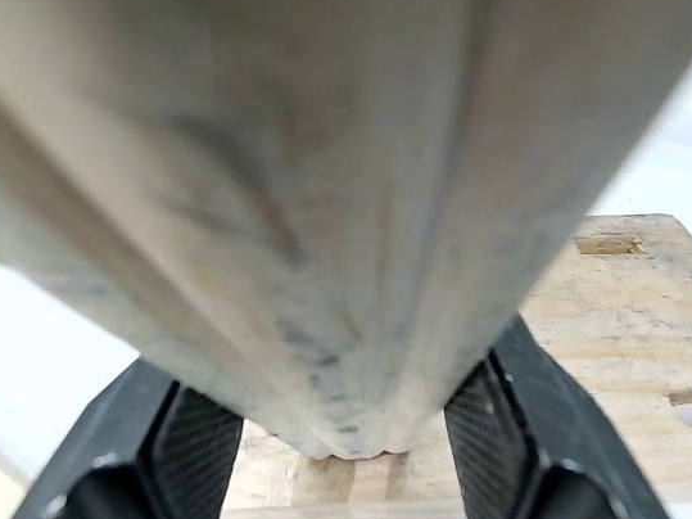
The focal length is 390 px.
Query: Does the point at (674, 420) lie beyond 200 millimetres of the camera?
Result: No
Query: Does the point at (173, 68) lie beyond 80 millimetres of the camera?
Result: No
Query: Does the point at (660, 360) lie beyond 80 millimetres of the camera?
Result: Yes
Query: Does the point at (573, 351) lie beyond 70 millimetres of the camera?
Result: Yes
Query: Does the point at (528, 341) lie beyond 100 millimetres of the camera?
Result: No
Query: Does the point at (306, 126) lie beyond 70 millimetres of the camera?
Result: No
